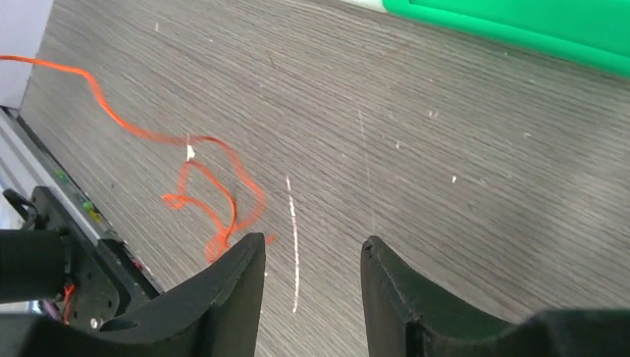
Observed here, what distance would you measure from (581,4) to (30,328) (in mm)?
170

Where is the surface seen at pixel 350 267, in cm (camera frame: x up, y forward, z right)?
(-4.8, 23.4, 1.9)

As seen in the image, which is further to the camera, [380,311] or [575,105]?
[575,105]

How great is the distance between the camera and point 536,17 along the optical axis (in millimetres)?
157

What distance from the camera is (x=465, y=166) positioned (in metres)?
0.203

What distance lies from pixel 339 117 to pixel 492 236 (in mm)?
104

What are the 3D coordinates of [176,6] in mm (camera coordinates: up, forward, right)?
(137, 355, -110)

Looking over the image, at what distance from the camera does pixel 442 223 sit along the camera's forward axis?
0.207m

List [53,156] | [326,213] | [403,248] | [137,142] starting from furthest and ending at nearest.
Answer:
[53,156] → [137,142] → [326,213] → [403,248]

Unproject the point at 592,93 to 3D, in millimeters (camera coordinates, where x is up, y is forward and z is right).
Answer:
(34, 176, 112)

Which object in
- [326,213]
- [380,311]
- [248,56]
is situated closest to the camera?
[380,311]

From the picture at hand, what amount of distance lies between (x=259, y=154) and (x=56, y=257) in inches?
8.83

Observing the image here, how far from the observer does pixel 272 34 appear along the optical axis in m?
0.288

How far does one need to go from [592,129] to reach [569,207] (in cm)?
3.3

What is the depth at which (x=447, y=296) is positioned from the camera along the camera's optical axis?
91mm

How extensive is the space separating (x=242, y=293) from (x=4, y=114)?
61.5 centimetres

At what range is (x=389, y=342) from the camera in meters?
0.084

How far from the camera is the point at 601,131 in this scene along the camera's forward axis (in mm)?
173

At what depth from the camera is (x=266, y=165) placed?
27.8 centimetres

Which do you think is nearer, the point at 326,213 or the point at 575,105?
the point at 575,105

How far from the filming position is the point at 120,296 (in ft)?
1.124

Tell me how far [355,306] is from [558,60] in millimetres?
149

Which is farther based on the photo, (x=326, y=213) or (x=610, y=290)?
(x=326, y=213)
